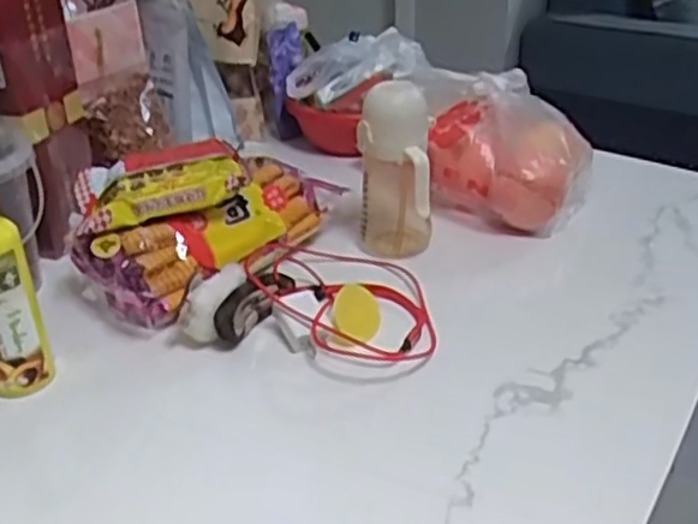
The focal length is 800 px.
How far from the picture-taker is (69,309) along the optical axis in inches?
29.77

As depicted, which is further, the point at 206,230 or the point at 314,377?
the point at 206,230

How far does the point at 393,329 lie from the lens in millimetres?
735

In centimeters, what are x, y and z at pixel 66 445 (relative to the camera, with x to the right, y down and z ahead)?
(-22.1, 14.3, 62.7)

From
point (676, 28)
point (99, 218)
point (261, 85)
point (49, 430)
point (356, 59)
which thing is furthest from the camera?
point (676, 28)

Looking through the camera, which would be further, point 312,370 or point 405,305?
point 405,305

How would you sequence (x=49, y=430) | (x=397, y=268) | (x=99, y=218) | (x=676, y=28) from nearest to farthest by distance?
1. (x=49, y=430)
2. (x=99, y=218)
3. (x=397, y=268)
4. (x=676, y=28)

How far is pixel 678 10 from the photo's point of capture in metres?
2.186

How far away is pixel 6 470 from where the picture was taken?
2.020 ft

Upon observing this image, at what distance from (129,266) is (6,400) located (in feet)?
0.484

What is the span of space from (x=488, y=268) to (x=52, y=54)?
1.633 ft

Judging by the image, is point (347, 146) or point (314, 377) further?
point (347, 146)

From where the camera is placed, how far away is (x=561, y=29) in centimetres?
266.4

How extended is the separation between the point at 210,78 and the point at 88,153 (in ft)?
0.715

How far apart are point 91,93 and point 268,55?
0.902 ft

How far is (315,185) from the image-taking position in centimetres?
86.4

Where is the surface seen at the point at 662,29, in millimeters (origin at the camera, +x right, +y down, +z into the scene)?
(872, -646, 2206)

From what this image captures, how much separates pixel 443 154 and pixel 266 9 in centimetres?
36.4

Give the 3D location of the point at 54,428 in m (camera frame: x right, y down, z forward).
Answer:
(-0.231, 0.131, 0.631)

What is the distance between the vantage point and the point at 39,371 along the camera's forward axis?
65.1 centimetres

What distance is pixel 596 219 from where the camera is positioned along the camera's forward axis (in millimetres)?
896

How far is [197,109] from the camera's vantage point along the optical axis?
1.027 m

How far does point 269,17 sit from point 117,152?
0.310 metres
